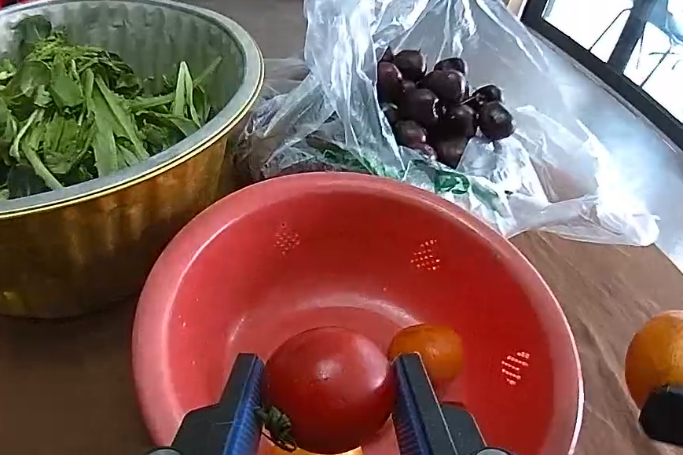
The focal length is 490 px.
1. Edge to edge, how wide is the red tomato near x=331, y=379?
2.7 cm
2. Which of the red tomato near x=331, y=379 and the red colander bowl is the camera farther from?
the red colander bowl
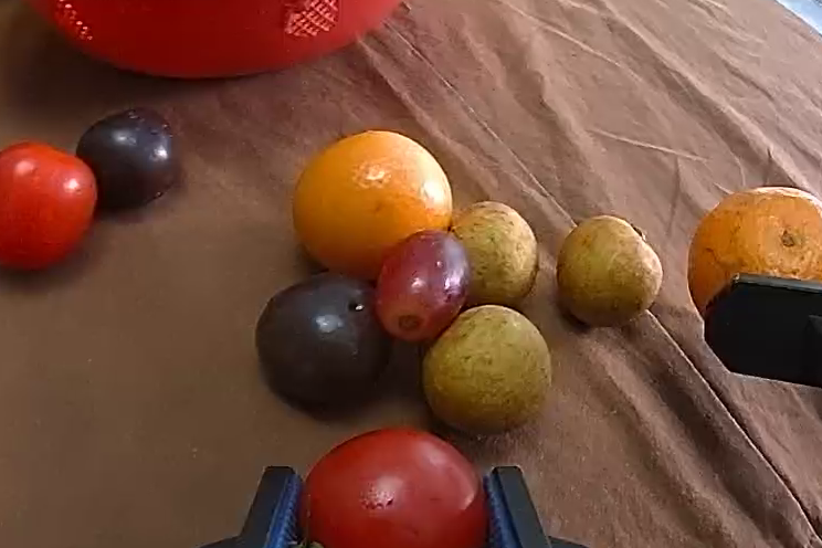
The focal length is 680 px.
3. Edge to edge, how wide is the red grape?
1.9 cm
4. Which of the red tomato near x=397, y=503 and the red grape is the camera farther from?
the red grape
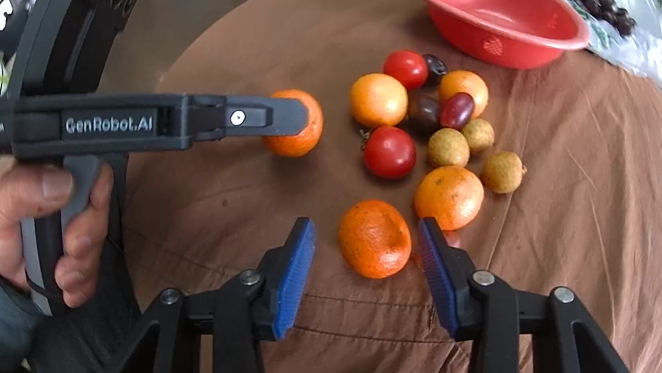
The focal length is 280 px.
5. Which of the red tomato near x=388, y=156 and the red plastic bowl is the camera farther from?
the red plastic bowl
